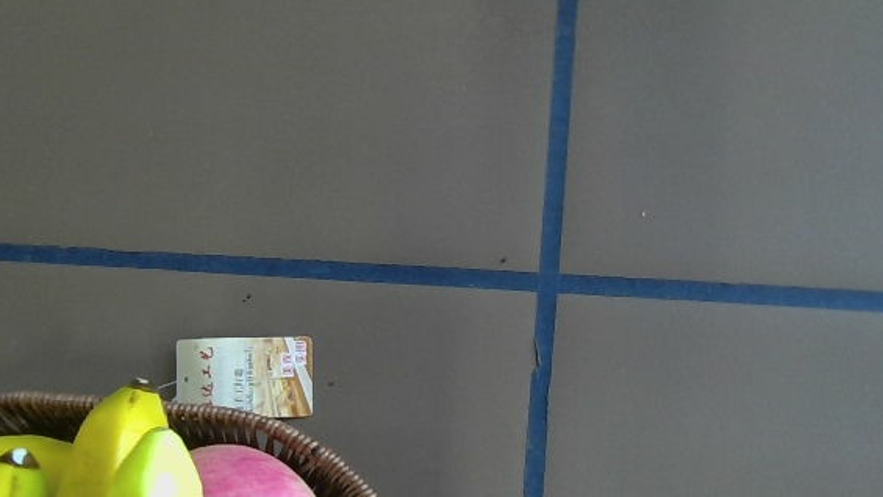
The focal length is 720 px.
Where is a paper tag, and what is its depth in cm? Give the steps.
Position in the image: (261, 374)
Opposite edges: (177, 376), (311, 376)
Apparent span = 311 - 177 = 134 px
True span ~ 7.1 cm
Depth = focal length * true span / apparent span = 720 * 7.1 / 134 = 38.1 cm
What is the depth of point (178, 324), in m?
0.390
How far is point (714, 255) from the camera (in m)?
0.361
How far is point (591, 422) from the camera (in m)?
0.365
